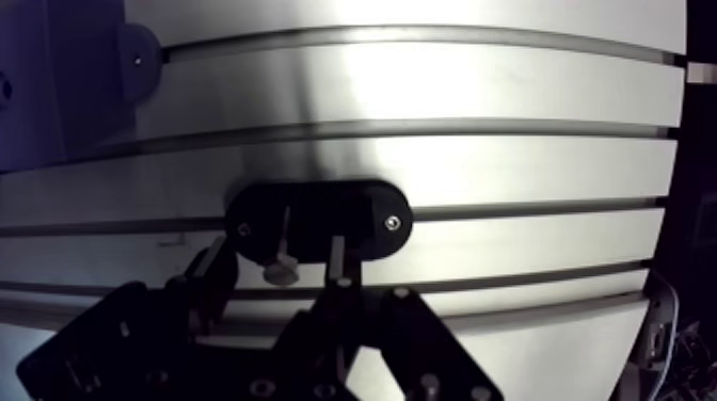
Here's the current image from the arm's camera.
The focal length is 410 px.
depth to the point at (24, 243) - 23.5 centimeters
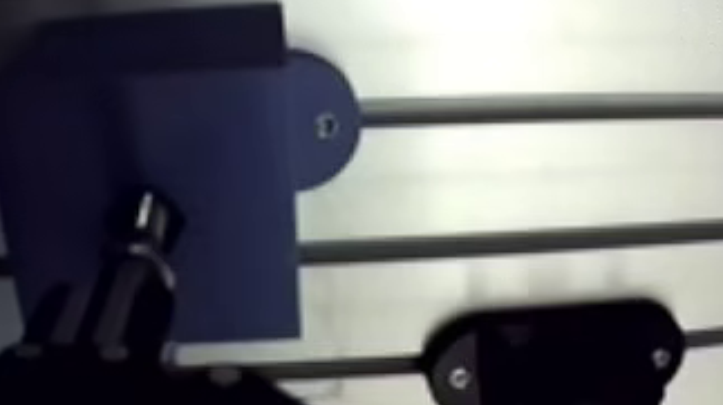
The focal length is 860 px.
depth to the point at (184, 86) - 19.2 centimeters
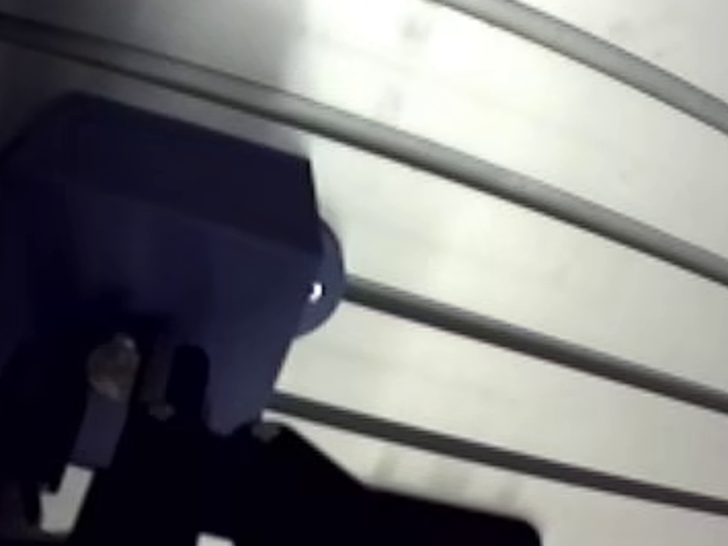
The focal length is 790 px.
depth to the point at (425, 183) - 24.2 centimeters
